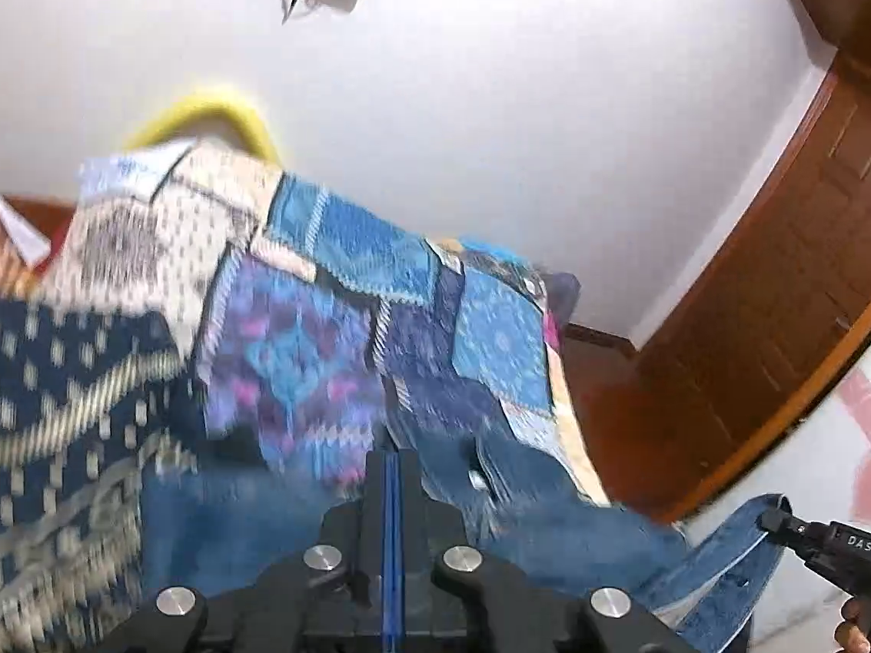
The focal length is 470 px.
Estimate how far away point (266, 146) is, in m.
1.175
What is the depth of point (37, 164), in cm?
98.0
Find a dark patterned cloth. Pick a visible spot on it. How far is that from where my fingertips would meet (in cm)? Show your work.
Where the fingertips would meet: pixel (393, 470), depth ≈ 13.1 cm
Dark patterned cloth: pixel (284, 347), depth ≈ 46.2 cm
Forward = object depth - fingertip depth = 46.2 - 13.1 = 33.1 cm
Right of the fingertips ≈ -11.0 cm
Down from the fingertips ≈ -3.5 cm
Straight-line distance = √(forward² + right² + down²) = √(33.1² + (-11.0)² + (-3.5)²) = 35.1 cm
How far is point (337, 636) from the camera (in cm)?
6.7
